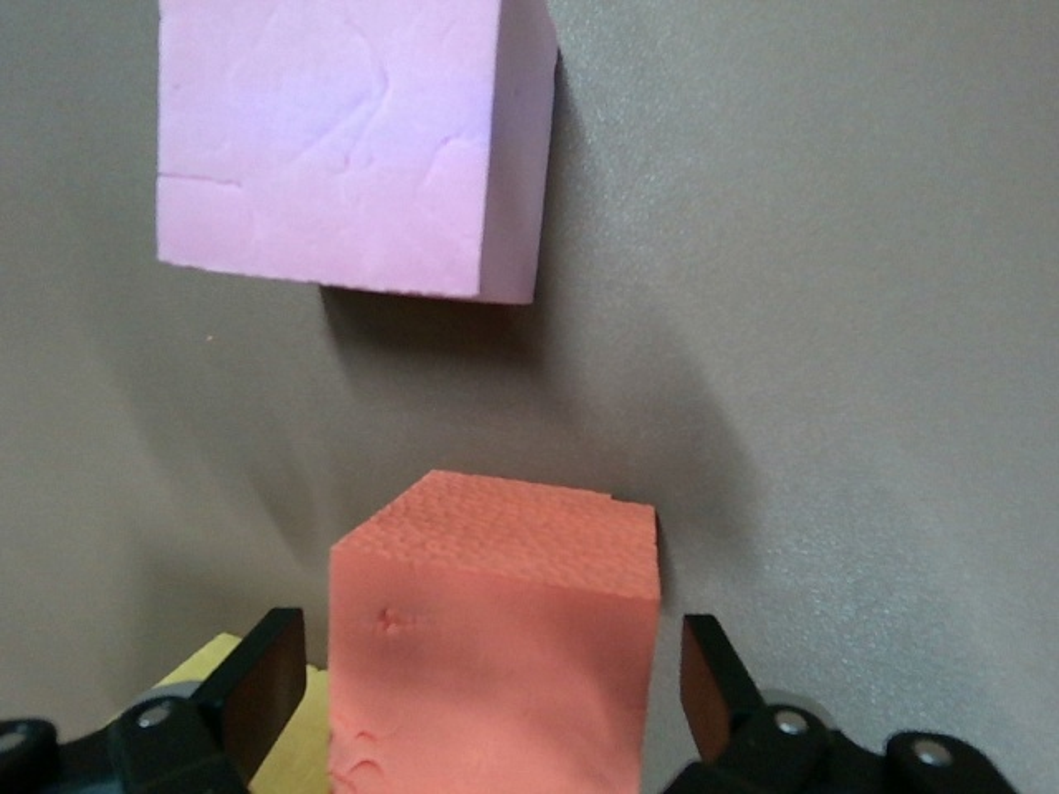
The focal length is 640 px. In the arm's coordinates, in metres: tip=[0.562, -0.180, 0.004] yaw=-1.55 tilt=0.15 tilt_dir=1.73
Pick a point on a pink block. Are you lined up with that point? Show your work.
Pink block: pixel (340, 139)
Where the gripper would land: (494, 646)
Offset right in the picture ≈ -0.012 m
Offset up in the picture ≈ 0.112 m
Picture right, in the arm's axes = (cos(yaw), sin(yaw)) = (cos(-1.55), sin(-1.55)) = (0.021, -1.000)
Picture up, in the arm's axes = (-sin(yaw), cos(yaw)) = (1.000, 0.021)
Move = offset right * picture right + offset up * picture up = -0.012 * (0.021, -1.000) + 0.112 * (1.000, 0.021) = (0.112, 0.014) m
New position = tip + move = (0.562, -0.180) + (0.112, 0.014) = (0.674, -0.166) m
Distance to move = sqrt(0.112^2 + 0.014^2) = 0.113 m
Lined up (within 0.02 m)? 0.113 >= 0.02, so no
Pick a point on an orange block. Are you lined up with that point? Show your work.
Orange block: pixel (487, 637)
Where the gripper would land: (494, 646)
Offset right in the picture ≈ 0.010 m
Offset up in the picture ≈ 0.027 m
Picture right, in the arm's axes = (cos(yaw), sin(yaw)) = (cos(-1.55), sin(-1.55)) = (0.021, -1.000)
Picture up, in the arm's axes = (-sin(yaw), cos(yaw)) = (1.000, 0.021)
Move = offset right * picture right + offset up * picture up = 0.010 * (0.021, -1.000) + 0.027 * (1.000, 0.021) = (0.027, -0.009) m
New position = tip + move = (0.562, -0.180) + (0.027, -0.009) = (0.589, -0.189) m
Distance to move = sqrt(0.027^2 + (-0.009)^2) = 0.028 m
Lined up (within 0.02 m)? 0.028 >= 0.02, so no
